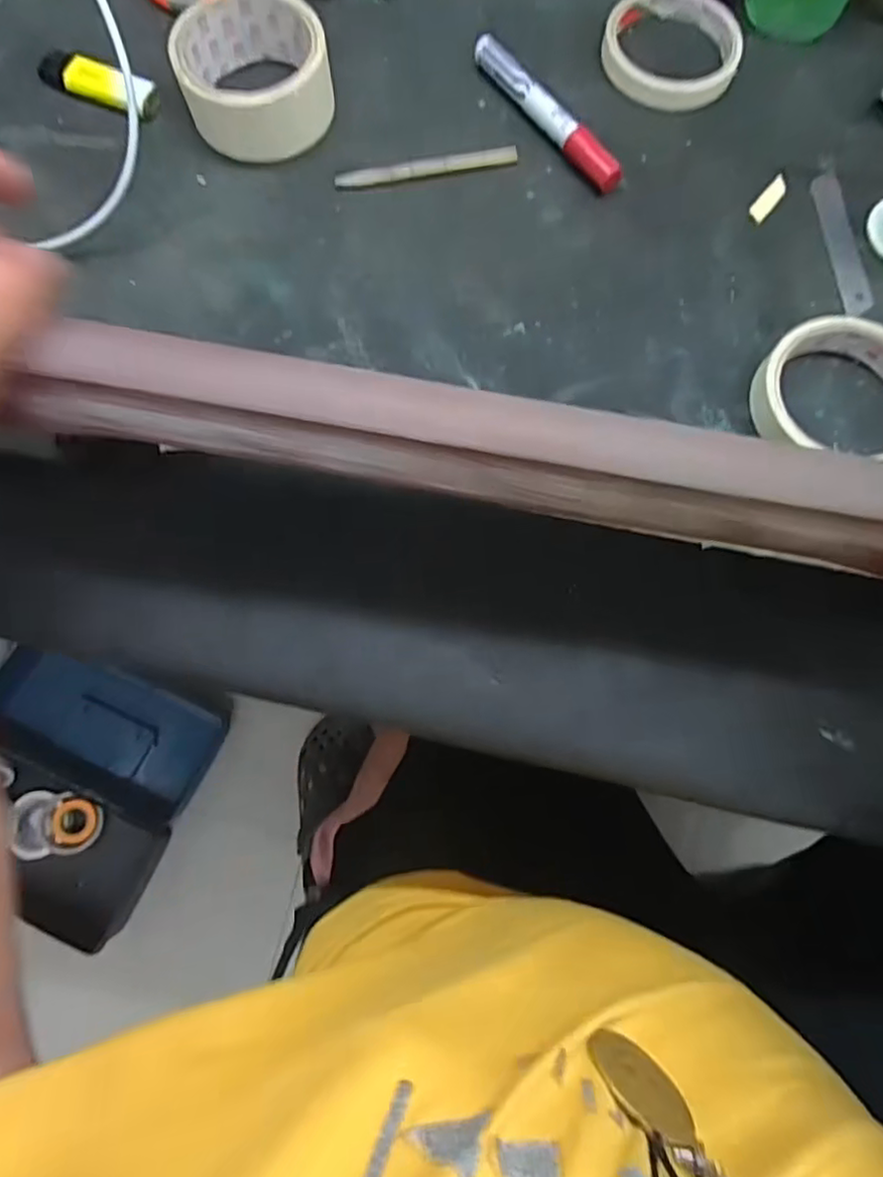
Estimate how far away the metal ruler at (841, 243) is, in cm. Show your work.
Edges: (821, 172), (862, 316)
Actual size across the line of sight ≈ 9.0 cm
Size in pixels = sqrt((862 - 821)^2 + (316 - 172)^2) = 150 px
Focal length ≈ 630 px
Distance = focal length * actual size / size in pixels = 630 * 9.0 / 150 = 37.8 cm
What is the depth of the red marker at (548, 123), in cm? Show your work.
Edges: (476, 43), (618, 186)
Actual size across the line of sight ≈ 12.7 cm
Size in pixels = sqrt((618 - 476)^2 + (186 - 43)^2) = 202 px
Distance = focal length * actual size / size in pixels = 630 * 12.7 / 202 = 39.6 cm
